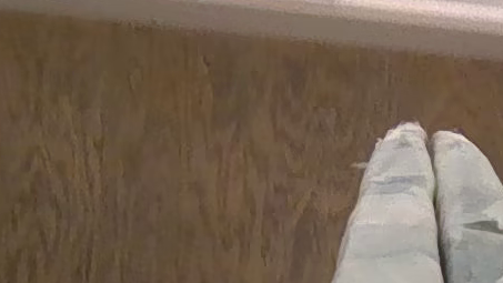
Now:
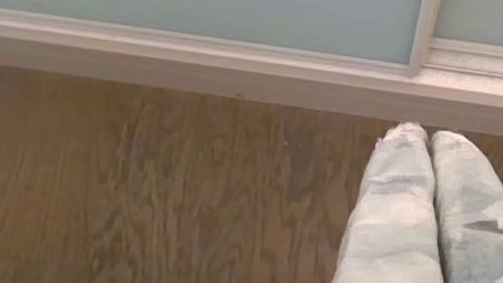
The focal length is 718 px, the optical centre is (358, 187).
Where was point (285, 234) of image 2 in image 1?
[212, 164]
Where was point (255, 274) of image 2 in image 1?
[185, 207]
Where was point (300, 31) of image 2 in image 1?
out of view
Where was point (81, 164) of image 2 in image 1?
out of view
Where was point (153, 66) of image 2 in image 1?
out of view
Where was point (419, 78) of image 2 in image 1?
out of view
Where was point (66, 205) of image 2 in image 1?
out of view
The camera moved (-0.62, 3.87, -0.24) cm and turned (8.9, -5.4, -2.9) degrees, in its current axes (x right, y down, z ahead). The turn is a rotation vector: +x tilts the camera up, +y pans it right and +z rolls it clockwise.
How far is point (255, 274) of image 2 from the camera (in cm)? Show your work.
In image 1: (185, 207)
Lens distortion: small
Corrected for the turn = (185, 207) rotated by (-8.9, 5.4, 2.9) degrees = (250, 312)
Parallax in y = 312 − 274 = 38 px
Pixels from centre = 312 − 187 = 125 px
Depth = (focal length × move down − pixels from centre × move ahead) ÷ parallax = (718 × 3.87 − 125 × (-0.24)) ÷ 38 = (2778.66 − (-30)) ÷ 38 = 2808.66 ÷ 38 = 73.9 cm
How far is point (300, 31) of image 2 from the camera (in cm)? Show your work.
In image 1: out of view, so can't triangulate
Depth by eye ≈ 72.7 cm
